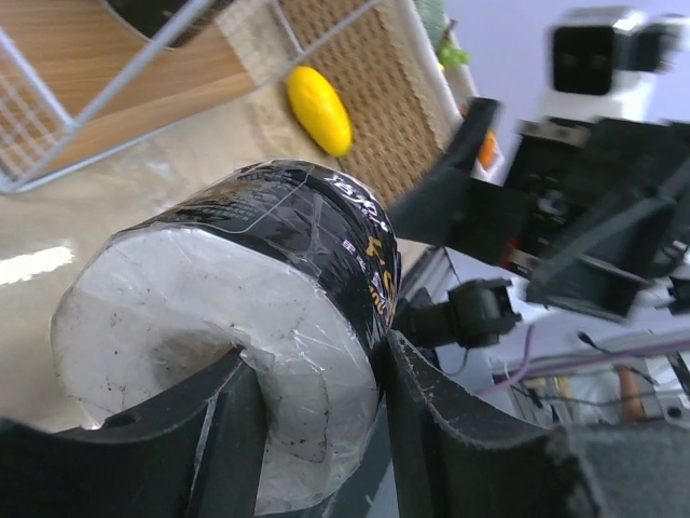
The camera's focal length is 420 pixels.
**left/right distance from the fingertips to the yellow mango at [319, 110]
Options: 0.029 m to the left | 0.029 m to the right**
0.029 m to the left

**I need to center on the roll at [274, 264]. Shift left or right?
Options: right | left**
left

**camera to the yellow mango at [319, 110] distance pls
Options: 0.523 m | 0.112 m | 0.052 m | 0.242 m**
0.523 m

